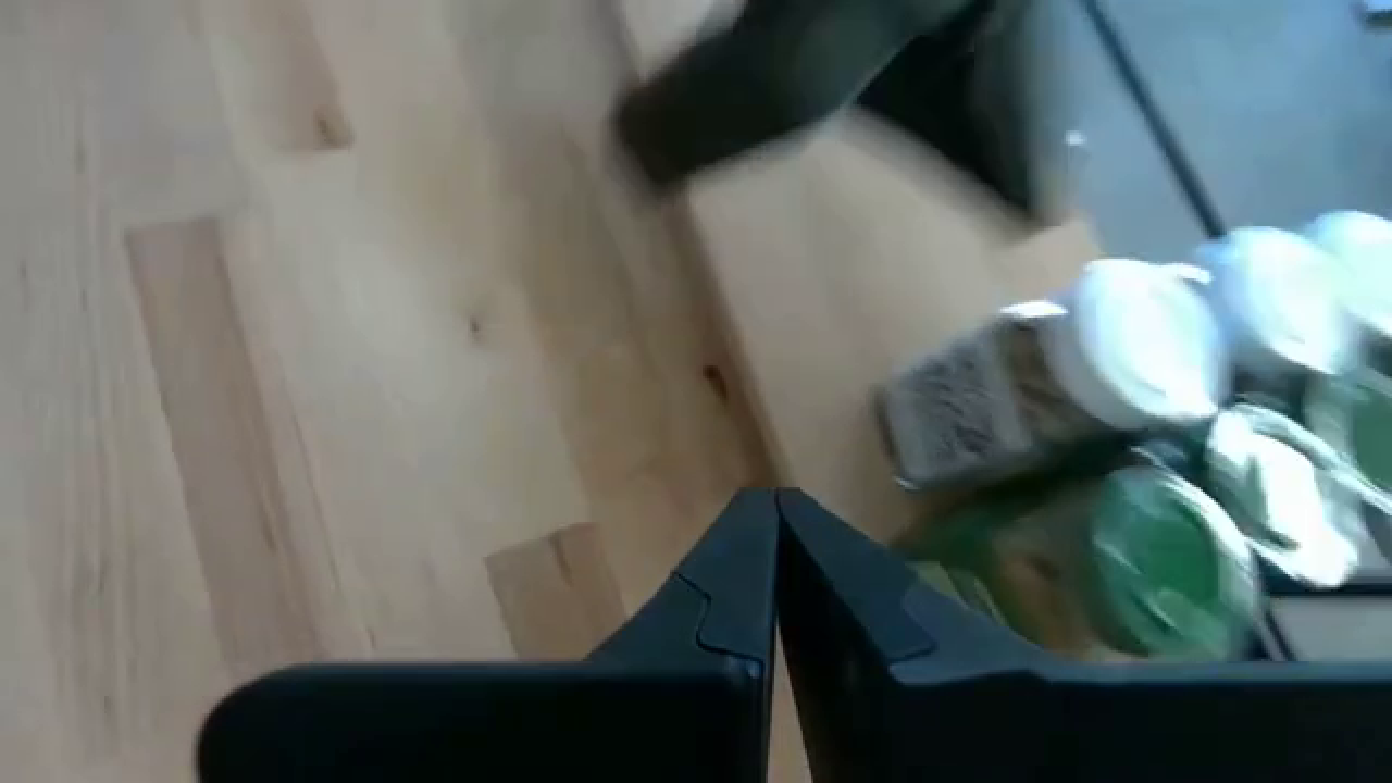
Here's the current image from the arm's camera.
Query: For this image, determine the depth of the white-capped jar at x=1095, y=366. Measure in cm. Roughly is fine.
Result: It's 18 cm away.
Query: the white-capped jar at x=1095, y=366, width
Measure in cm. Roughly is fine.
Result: Roughly 4 cm.
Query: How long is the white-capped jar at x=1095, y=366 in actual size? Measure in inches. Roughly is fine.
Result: I'd say 4 in.
